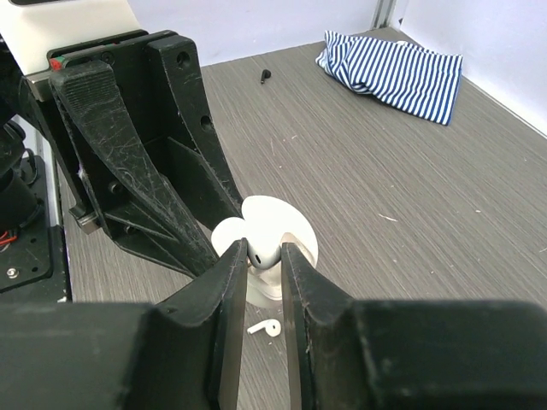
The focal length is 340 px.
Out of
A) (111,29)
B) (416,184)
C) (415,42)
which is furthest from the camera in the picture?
(415,42)

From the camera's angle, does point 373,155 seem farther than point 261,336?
Yes

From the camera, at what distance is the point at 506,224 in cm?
42.4

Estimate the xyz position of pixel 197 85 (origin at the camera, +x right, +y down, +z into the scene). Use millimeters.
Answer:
(-36, -62, 169)

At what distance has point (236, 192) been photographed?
17.8cm

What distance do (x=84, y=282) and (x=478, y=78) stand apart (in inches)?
28.62

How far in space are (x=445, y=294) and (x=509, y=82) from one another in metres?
0.446

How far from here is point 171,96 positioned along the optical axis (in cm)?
16.1

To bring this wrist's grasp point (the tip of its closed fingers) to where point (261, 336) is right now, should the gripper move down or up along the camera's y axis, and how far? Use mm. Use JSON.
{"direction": "down", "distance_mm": 109}

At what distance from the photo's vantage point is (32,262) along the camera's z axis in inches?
14.30

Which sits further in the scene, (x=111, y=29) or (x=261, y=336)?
(x=261, y=336)

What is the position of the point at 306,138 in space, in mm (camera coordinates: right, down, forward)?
(57, -106, 510)

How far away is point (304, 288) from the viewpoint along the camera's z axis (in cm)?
9.1

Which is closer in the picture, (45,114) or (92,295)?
(45,114)

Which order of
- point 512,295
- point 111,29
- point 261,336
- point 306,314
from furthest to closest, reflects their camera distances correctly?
point 512,295
point 261,336
point 111,29
point 306,314

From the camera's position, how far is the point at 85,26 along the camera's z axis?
147 millimetres

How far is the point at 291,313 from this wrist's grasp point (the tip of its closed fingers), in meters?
0.058

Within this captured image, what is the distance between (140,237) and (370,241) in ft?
0.949

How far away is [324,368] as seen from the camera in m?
0.055

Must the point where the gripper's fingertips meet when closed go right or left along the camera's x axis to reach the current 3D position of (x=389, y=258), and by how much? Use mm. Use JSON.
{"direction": "right", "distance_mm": 142}

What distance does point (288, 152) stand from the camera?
49.2 cm

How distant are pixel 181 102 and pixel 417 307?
155mm

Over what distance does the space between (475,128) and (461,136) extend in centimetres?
3.5

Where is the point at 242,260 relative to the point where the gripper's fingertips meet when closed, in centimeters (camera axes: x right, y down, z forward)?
(-0.8, 0.2, -2.0)

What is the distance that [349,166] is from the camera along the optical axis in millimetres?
478

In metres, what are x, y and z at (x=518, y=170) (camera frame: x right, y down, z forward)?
(0.361, -0.056, 0.481)

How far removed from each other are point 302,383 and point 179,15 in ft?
2.196
